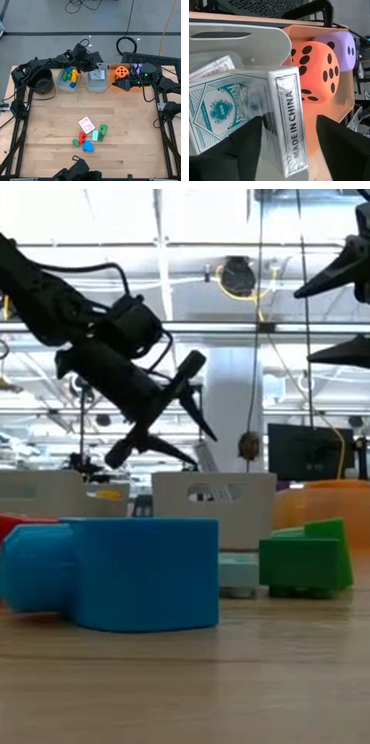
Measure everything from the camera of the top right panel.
Which way to the orange die near x=315, y=70 from the tool tip, left or right? Tell me briefly.
Looks like right.
What depth would a depth sensor at the camera report for the playing cards near x=219, y=113? Round it. Tell me briefly.
Approximately 16 centimetres.
what depth is the orange die near x=315, y=70 at
Round it. Tell me briefly.
Roughly 23 centimetres from the viewpoint.
sideways and vertical correction to aim the gripper at the purple die near x=342, y=50? Round it. Answer in a sentence.
Jog 12 centimetres to the right and 2 centimetres up.
How far must you still advance to be level with the purple die near x=342, y=50? Round it. Tell me briefly.
Still 22 centimetres.
Right or left: which way to slide the gripper toward the playing cards near x=219, y=113? Tell me briefly.
Should be left.
